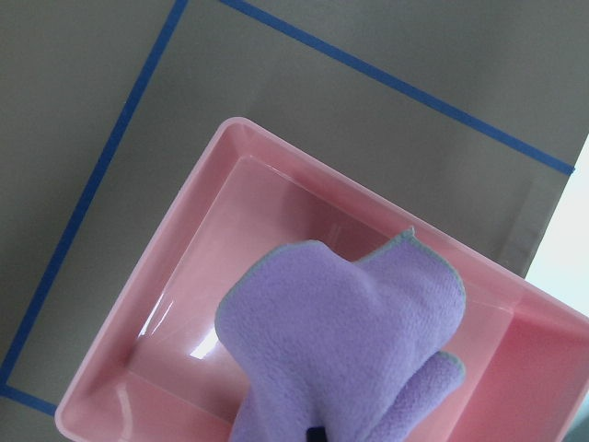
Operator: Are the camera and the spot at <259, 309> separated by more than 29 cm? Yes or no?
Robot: no
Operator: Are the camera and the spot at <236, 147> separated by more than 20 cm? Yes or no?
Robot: yes
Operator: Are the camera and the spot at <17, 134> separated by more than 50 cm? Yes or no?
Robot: no
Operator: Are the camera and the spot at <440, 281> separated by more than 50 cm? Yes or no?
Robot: no
